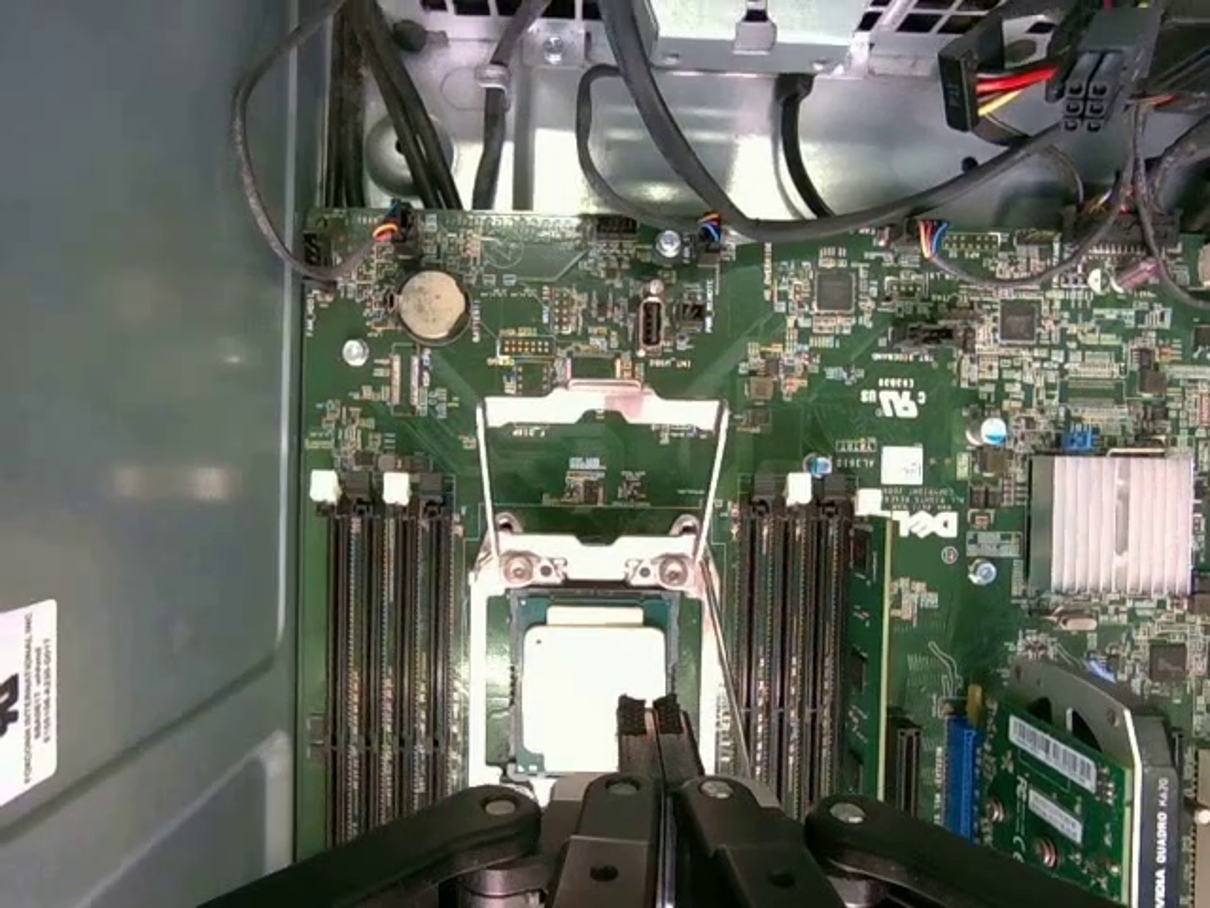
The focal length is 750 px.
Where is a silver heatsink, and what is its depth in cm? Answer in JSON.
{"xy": [1110, 519], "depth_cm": 22.9}
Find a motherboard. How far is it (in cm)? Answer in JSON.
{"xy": [851, 500], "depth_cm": 22.5}
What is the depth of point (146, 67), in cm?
15.2
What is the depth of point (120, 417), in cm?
14.6
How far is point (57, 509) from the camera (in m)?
0.129
